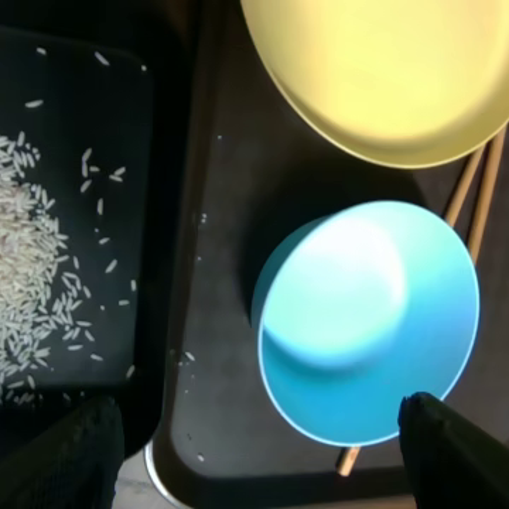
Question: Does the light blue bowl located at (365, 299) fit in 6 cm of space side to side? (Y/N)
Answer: N

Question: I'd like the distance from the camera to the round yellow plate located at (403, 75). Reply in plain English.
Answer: The round yellow plate located at (403, 75) appears at a camera distance of 24.6 cm.

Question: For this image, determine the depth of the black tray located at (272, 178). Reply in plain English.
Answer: In this image, the depth of the black tray located at (272, 178) is roughly 23.5 cm.

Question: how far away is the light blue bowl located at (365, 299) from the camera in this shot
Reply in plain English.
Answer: Measured from the camera, the light blue bowl located at (365, 299) is 25.7 cm away.

